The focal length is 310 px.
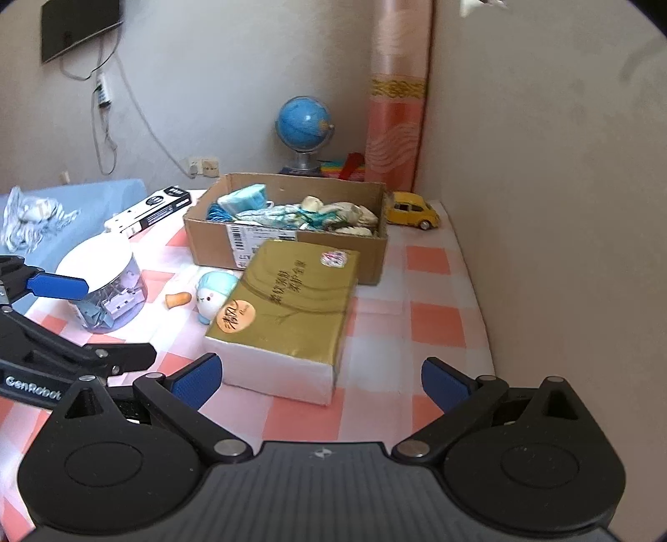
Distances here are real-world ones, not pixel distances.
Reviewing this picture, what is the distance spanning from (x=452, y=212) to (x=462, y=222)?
2.47 inches

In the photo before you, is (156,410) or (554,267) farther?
(554,267)

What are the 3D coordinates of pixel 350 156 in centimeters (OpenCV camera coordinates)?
(10.9, -52.9, 119.1)

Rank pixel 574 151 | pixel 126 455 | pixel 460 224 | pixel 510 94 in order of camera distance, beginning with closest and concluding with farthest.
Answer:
pixel 126 455, pixel 574 151, pixel 510 94, pixel 460 224

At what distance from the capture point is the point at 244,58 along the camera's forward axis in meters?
0.99

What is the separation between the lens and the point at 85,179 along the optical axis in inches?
55.64

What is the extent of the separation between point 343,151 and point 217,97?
60.6 centimetres

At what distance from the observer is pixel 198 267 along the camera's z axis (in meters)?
0.36

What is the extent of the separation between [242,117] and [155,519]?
4.589 ft

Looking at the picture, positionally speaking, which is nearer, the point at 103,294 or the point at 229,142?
the point at 103,294

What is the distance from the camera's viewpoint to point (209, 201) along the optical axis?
1.230ft

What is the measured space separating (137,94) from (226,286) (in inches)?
58.04

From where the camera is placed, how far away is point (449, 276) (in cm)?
35.9

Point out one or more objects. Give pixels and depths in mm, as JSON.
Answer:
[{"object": "globe", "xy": [304, 124], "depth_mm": 980}, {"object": "yellow toy car", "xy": [412, 214], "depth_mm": 437}, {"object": "open cardboard box", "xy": [208, 237], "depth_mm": 330}, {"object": "black-and-white carton", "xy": [150, 210], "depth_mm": 447}, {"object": "white lid", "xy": [99, 260], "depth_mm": 260}, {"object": "gold tissue pack", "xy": [288, 308], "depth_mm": 228}]

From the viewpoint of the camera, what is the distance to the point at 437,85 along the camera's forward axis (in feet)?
1.91

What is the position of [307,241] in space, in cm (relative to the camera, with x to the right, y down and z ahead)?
(-1.7, -4.6, 31.1)

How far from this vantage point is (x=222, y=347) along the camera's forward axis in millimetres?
208

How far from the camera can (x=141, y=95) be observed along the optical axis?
3.581ft
